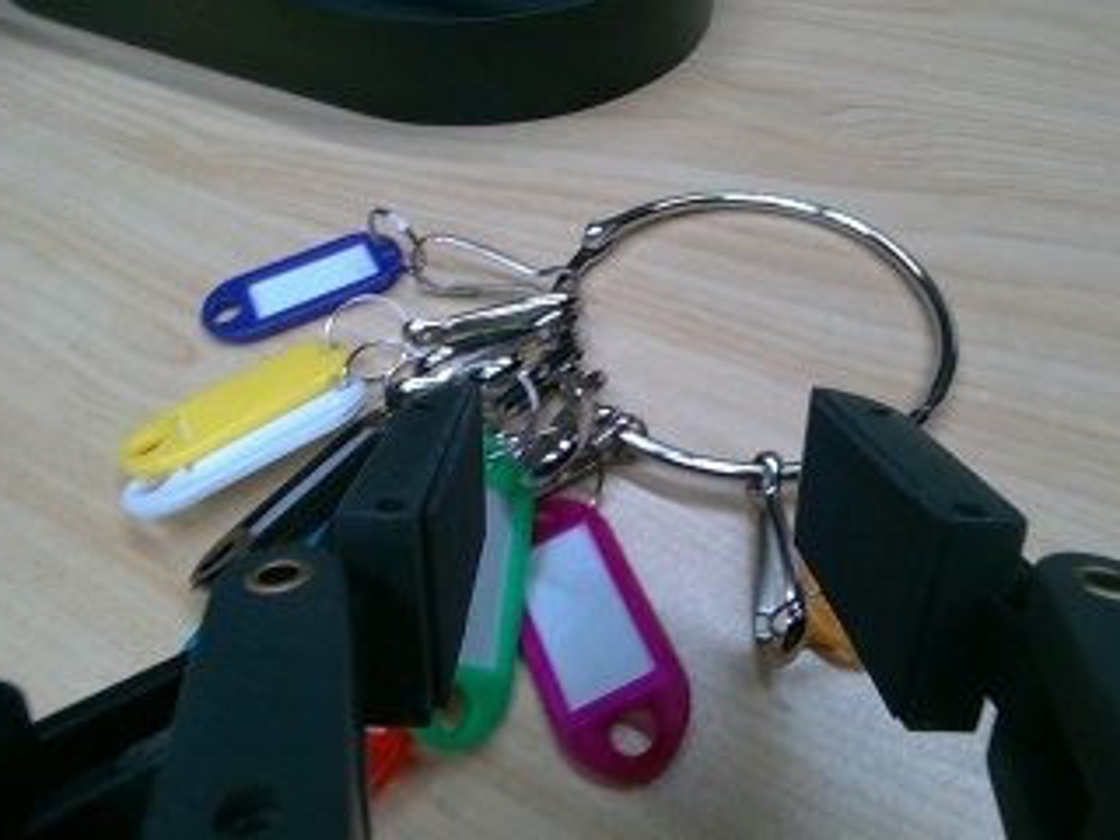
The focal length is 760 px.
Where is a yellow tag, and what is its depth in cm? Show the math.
Pixel: (267, 390)
Opposite edges: (123, 465), (348, 352)
Size in pixels = sqrt((348 - 123)^2 + (465 - 352)^2) = 252 px
Actual size: about 4.7 cm
Depth = focal length * actual size / size in pixels = 760 * 4.7 / 252 = 14.2 cm
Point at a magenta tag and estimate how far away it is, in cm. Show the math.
Pixel: (600, 656)
Opposite edges: (535, 536), (654, 773)
Size in pixels = sqrt((654 - 535)^2 + (773 - 536)^2) = 265 px
Actual size: about 4.2 cm
Depth = focal length * actual size / size in pixels = 760 * 4.2 / 265 = 12.0 cm
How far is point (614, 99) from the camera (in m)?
0.225
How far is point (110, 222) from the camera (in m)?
0.197
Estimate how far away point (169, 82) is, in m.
0.239
